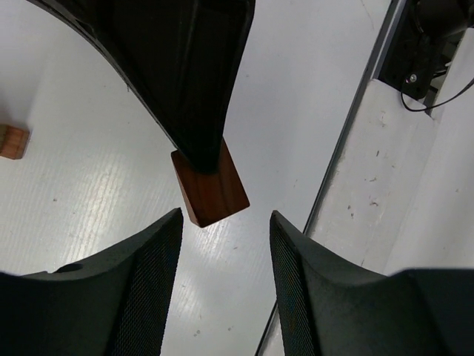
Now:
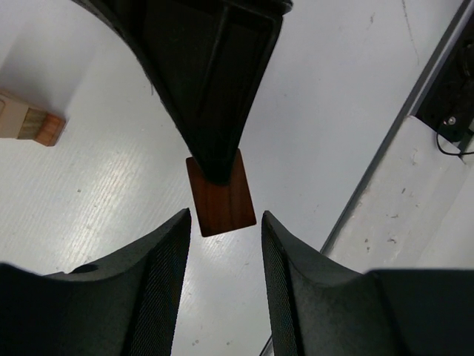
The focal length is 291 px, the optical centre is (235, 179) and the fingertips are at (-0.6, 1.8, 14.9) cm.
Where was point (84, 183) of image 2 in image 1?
[59, 192]
